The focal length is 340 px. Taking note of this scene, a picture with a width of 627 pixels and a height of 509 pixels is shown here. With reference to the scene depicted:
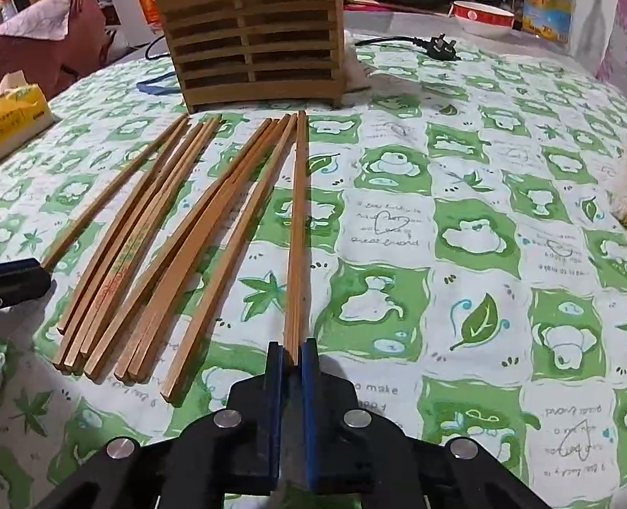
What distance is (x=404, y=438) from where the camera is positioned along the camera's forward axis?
2.80 inches

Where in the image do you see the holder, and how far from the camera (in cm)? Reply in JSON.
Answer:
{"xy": [253, 48], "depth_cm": 23.4}

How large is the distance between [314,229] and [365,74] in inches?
8.37

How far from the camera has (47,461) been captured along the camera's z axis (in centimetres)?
9.0

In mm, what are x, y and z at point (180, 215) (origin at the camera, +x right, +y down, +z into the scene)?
(-75, -23, 185)

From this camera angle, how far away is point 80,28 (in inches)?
48.41

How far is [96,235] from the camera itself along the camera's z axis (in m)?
0.180

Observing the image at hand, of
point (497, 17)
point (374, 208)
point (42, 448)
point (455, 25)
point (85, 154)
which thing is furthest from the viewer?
point (455, 25)

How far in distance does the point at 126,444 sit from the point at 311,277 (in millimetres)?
102

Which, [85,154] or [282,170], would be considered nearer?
[282,170]

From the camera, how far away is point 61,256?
0.170m

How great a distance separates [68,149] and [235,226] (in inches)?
9.50

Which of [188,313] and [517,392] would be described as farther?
[188,313]

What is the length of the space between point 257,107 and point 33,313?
230 millimetres

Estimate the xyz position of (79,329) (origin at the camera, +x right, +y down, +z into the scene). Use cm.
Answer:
(-10.9, 3.5, 13.1)

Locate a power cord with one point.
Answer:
(438, 48)

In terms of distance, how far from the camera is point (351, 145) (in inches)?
8.49

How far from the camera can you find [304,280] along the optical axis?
5.81 inches

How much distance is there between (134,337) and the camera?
131 millimetres
